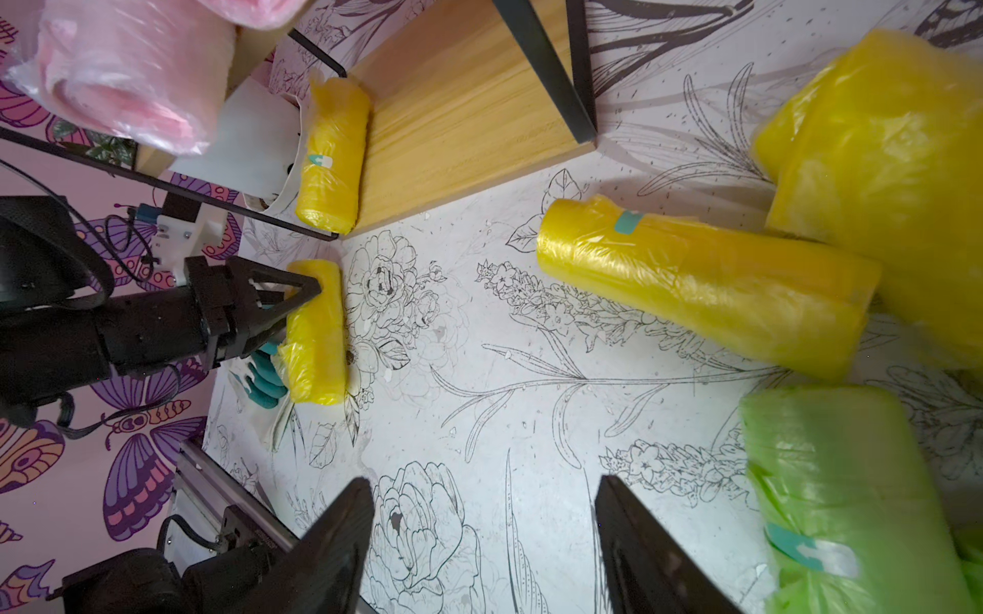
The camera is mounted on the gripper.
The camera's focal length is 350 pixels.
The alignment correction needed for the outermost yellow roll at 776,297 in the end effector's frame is 115 millimeters right and 28 millimeters up.
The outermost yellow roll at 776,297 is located 133 millimeters from the end effector's fingertips.
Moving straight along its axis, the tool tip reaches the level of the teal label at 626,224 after 112 millimeters.
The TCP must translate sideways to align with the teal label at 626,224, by 72 millimeters right.
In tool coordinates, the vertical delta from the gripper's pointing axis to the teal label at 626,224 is 42 millimeters up.
